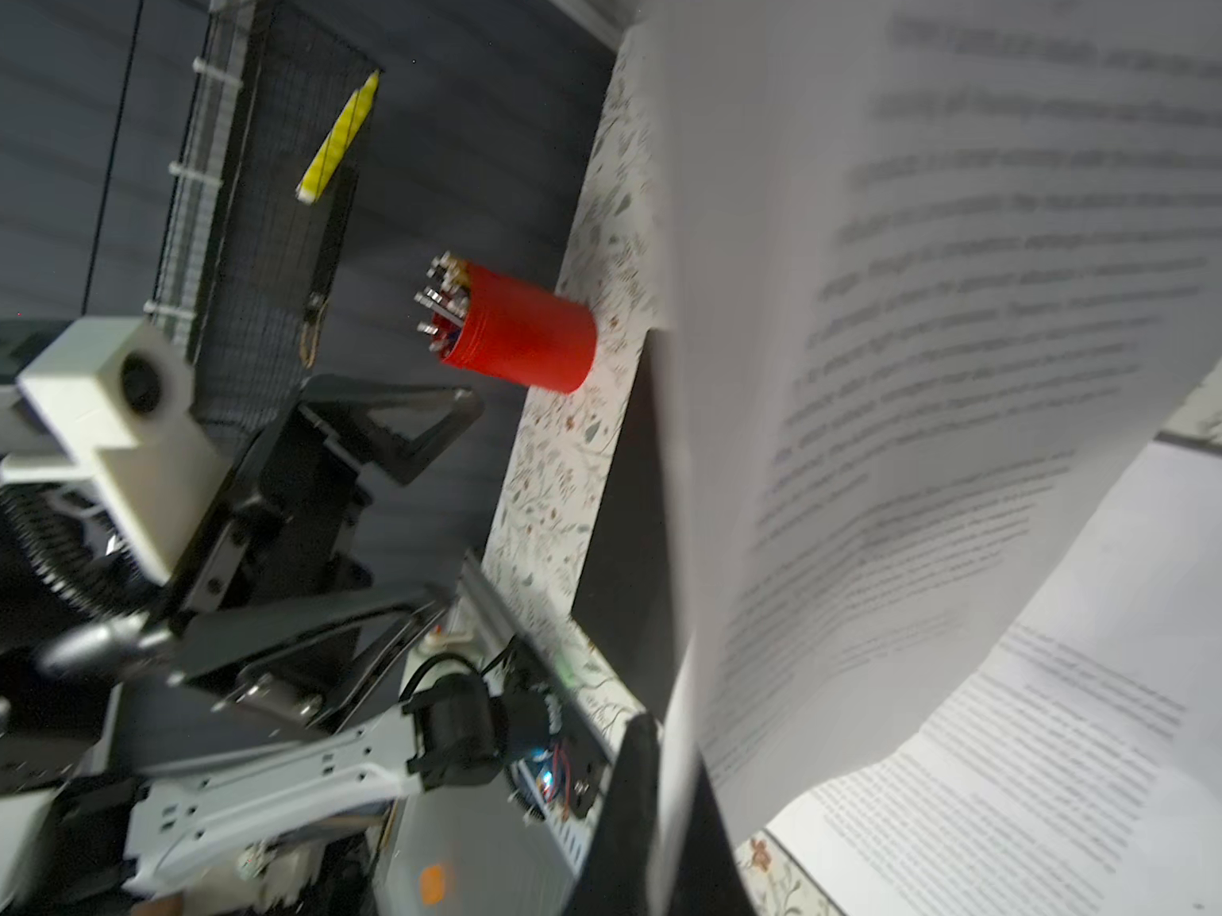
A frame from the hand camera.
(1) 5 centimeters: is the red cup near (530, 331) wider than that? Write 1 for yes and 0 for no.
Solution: 1
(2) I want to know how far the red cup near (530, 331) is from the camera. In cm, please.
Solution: 57.1
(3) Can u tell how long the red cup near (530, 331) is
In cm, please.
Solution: 14.7
